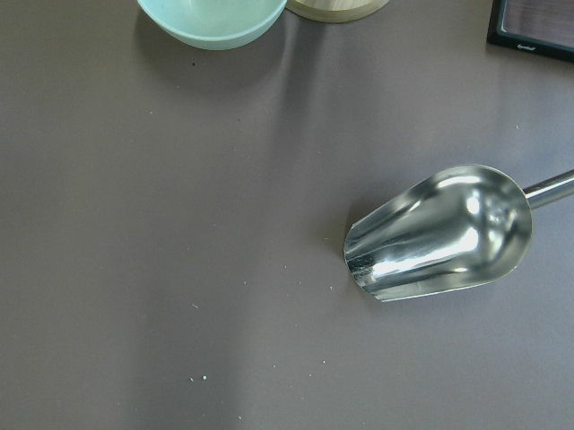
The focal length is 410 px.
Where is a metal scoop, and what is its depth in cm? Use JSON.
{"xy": [439, 233], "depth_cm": 34.1}
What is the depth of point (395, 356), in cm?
35.7
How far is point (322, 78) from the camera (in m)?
0.376
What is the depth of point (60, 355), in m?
0.349
